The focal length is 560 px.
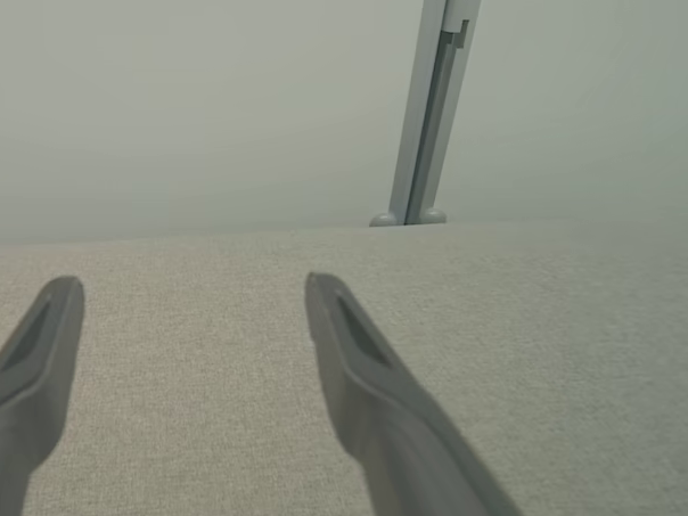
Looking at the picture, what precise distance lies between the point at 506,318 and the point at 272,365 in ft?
0.550

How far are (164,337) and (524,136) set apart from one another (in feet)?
2.188

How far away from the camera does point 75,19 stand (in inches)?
23.04

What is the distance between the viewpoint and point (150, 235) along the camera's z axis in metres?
0.741

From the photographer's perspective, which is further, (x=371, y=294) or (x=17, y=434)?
(x=371, y=294)

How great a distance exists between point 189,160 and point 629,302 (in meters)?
0.504

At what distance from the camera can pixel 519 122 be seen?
846mm

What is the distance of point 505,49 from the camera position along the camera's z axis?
0.787 metres

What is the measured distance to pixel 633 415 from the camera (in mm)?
346

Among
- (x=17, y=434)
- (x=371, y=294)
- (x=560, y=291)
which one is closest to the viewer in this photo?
(x=17, y=434)

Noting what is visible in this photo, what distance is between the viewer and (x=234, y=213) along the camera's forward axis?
772mm

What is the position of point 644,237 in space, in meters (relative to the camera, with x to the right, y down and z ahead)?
(0.264, -0.019, 0.572)

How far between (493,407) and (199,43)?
52.9 centimetres

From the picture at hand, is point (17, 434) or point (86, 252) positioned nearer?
point (17, 434)

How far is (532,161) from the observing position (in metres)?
0.883

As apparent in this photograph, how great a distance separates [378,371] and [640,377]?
337mm

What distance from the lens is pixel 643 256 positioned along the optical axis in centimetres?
52.8

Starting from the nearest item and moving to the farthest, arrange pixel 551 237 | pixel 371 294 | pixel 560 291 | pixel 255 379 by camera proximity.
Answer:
pixel 255 379
pixel 371 294
pixel 560 291
pixel 551 237

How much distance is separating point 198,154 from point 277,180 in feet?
0.383

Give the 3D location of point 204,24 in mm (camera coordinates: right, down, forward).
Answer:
(-163, -279, 640)

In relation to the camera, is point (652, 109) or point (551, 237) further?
point (652, 109)

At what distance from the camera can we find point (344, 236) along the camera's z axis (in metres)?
0.502

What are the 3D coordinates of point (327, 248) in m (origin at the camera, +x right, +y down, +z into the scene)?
(-0.015, -0.007, 0.473)
